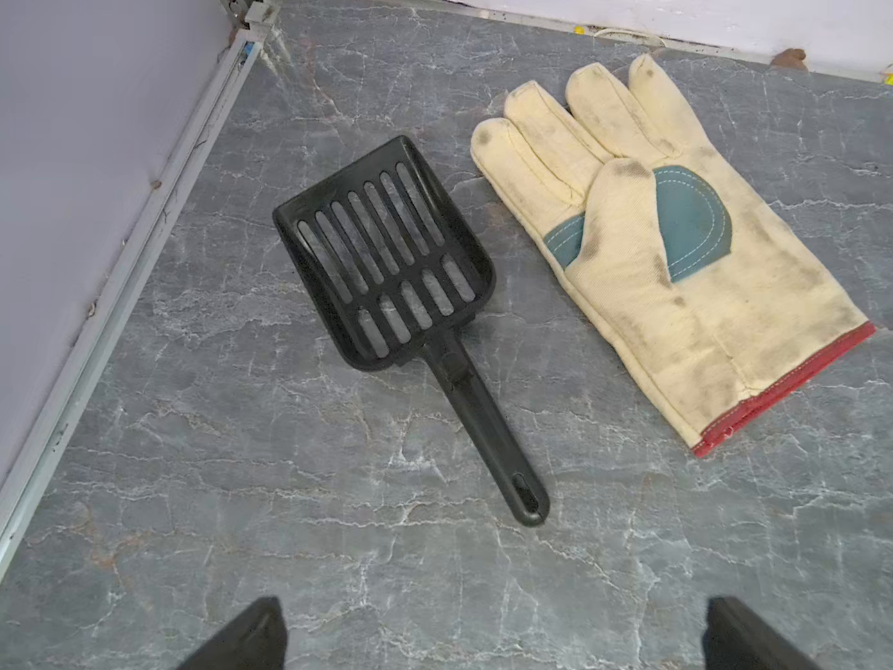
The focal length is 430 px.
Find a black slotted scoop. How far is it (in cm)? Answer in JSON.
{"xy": [394, 262], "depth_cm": 28.4}
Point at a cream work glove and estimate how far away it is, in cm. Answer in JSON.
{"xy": [667, 249], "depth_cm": 26.9}
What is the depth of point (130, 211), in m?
0.360
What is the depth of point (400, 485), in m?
0.251
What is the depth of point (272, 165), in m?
0.314
